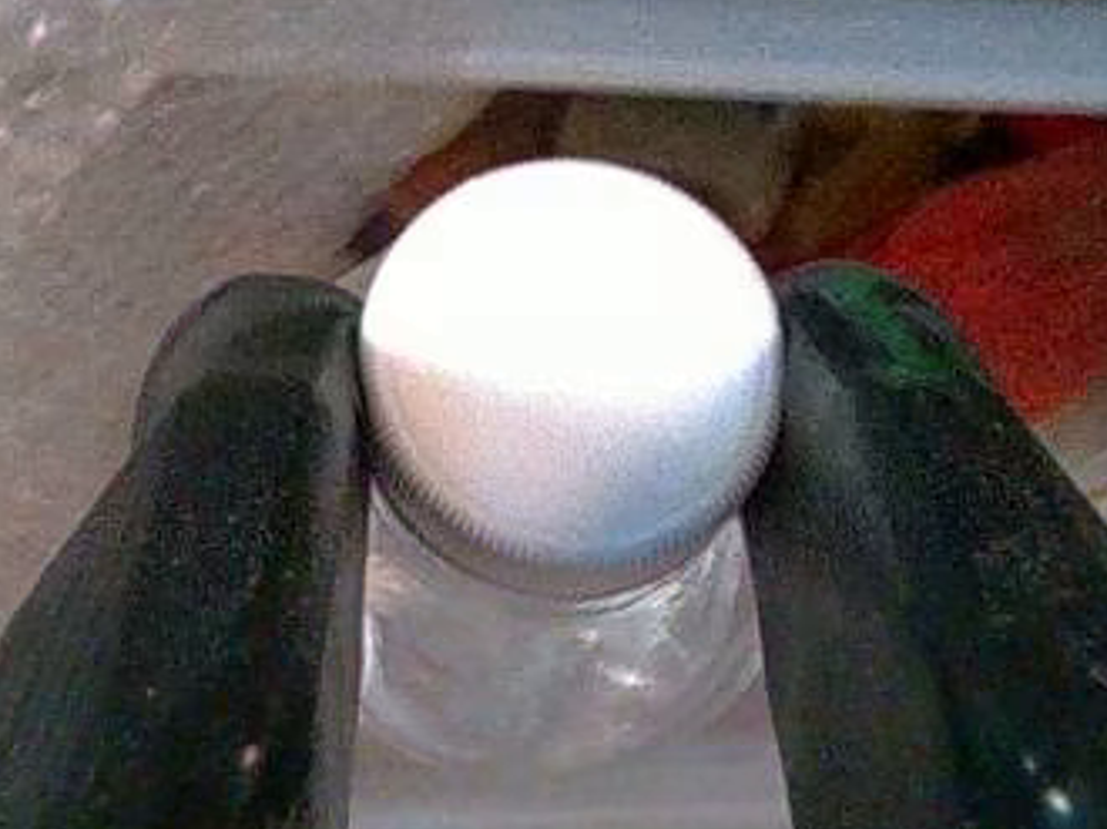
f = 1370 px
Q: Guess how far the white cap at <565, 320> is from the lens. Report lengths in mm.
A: 89 millimetres, roughly.
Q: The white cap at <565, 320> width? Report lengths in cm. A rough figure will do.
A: The white cap at <565, 320>: about 3 centimetres.
